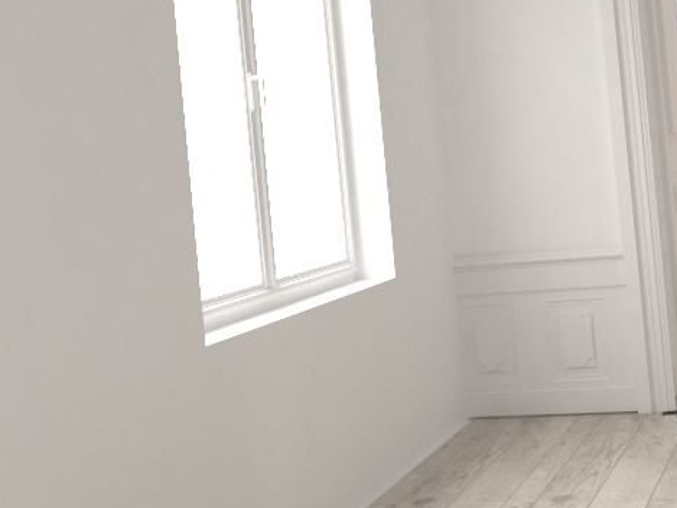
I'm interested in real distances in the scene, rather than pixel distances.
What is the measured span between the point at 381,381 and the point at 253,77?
4.71 ft

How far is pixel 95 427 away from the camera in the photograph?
348cm

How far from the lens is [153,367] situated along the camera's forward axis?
376 cm

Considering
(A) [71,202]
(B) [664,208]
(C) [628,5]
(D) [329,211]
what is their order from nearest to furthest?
(A) [71,202] → (D) [329,211] → (C) [628,5] → (B) [664,208]

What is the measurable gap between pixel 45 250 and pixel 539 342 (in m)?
3.52

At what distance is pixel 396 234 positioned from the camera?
5.70 metres

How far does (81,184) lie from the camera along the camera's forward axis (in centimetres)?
347

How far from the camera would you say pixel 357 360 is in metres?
5.19

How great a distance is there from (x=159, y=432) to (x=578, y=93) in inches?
125

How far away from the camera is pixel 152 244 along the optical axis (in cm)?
378

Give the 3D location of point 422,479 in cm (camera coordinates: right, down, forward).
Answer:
(36, 94, 543)

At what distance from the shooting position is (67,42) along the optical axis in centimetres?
344

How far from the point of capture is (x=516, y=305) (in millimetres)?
6374

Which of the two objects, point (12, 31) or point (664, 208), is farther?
point (664, 208)

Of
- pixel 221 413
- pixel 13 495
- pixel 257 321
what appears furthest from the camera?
pixel 257 321

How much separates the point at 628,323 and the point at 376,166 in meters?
1.54

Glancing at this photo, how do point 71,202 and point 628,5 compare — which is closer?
point 71,202

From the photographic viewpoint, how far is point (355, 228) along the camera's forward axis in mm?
5701

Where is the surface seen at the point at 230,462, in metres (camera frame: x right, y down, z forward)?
(-0.33, 0.65, 4.16)

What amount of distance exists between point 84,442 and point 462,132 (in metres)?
3.40

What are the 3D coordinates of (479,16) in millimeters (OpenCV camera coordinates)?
(704, -1189, 6299)

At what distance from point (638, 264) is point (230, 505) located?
2746mm

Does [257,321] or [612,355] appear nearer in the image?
[257,321]
